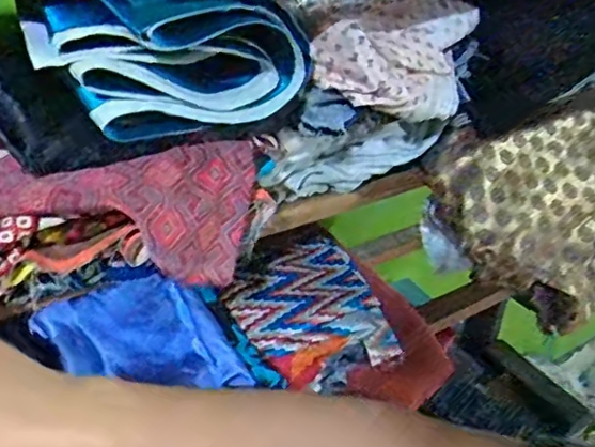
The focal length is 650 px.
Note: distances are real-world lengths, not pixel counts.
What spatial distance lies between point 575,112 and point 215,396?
49.4cm

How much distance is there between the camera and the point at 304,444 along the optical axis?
33.7 centimetres

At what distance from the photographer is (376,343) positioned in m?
0.687

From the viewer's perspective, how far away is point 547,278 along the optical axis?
1.959ft

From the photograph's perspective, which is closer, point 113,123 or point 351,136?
point 113,123

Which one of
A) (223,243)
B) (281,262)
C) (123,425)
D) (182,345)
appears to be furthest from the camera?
(281,262)

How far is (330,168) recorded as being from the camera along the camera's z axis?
0.607m

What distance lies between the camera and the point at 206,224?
17.03 inches

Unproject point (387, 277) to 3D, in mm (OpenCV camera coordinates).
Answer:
(178, 107, 1279)

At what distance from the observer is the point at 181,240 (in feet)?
1.351

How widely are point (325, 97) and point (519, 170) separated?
9.10 inches

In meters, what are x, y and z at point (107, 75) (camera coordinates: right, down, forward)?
(-0.113, -0.088, 0.394)

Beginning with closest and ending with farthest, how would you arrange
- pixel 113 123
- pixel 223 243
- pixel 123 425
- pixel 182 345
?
pixel 123 425 < pixel 113 123 < pixel 223 243 < pixel 182 345

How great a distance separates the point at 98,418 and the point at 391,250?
0.645 meters

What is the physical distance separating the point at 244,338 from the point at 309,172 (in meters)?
0.160

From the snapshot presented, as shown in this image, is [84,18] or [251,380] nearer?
[84,18]

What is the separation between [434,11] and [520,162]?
17.3 cm

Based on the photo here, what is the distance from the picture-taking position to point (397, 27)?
1.760 feet

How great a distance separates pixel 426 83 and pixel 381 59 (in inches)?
2.31

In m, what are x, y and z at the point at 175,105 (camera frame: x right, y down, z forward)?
(-0.077, -0.075, 0.415)

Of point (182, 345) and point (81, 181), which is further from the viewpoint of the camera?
point (182, 345)

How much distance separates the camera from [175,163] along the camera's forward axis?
0.434 m

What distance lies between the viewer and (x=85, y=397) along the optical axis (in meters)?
0.315
